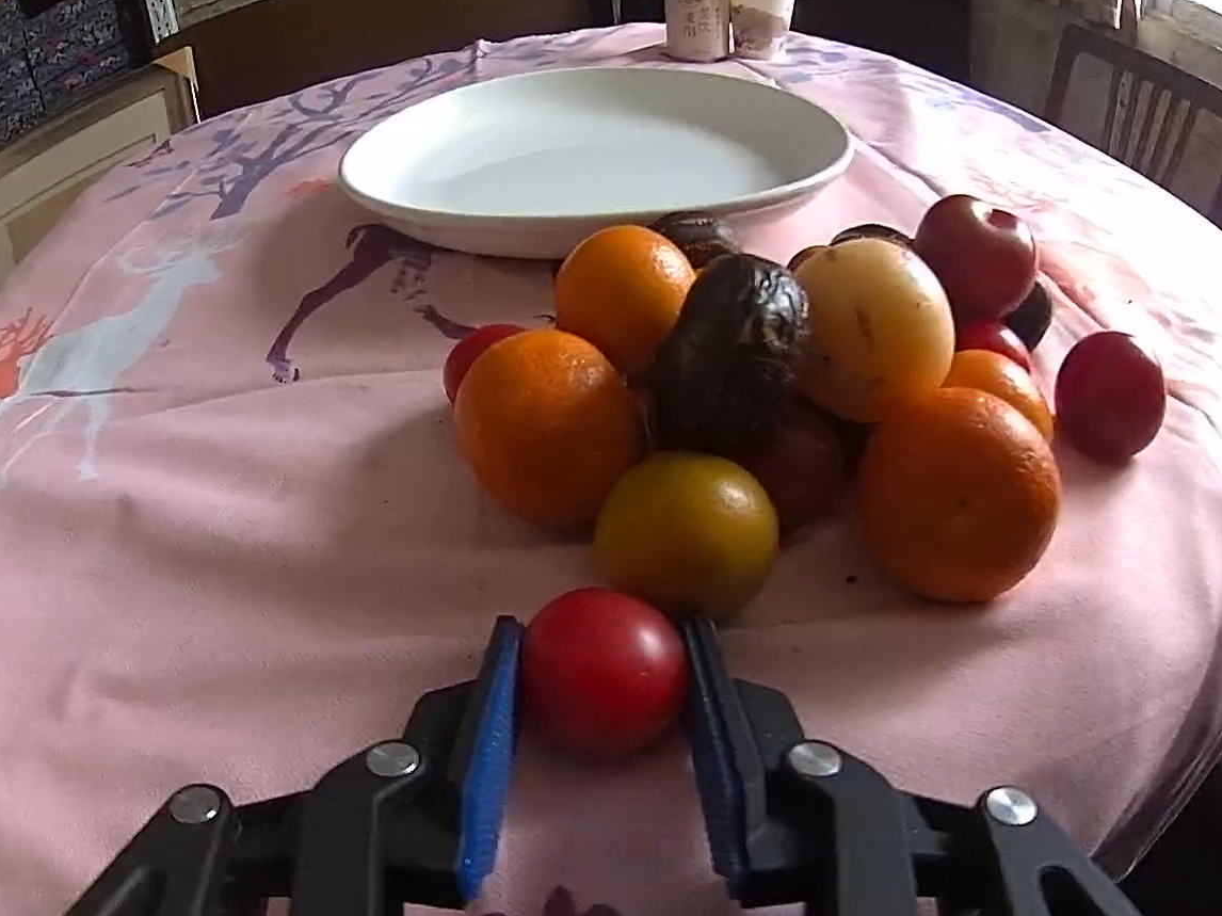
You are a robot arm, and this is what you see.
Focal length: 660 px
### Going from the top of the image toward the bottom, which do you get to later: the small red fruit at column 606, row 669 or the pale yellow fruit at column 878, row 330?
The small red fruit

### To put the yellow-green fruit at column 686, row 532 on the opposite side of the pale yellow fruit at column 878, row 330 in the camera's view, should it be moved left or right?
Right

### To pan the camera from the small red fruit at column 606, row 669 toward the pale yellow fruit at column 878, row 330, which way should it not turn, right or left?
Left

